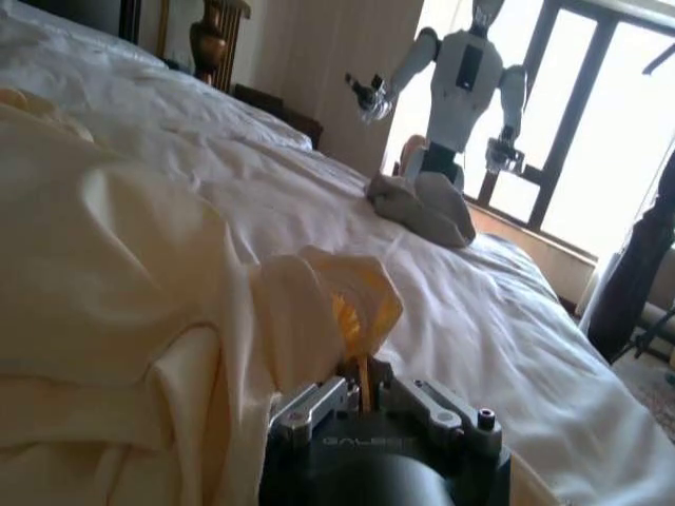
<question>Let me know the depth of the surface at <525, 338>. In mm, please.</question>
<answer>533 mm.</answer>
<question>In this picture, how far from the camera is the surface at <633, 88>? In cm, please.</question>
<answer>359.5 cm.</answer>
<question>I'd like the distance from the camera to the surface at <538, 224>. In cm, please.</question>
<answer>404.8 cm.</answer>
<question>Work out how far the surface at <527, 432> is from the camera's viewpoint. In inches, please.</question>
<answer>13.0 in.</answer>
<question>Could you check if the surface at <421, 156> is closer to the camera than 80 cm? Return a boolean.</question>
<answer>False</answer>
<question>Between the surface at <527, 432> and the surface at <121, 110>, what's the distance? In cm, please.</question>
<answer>86.7 cm.</answer>
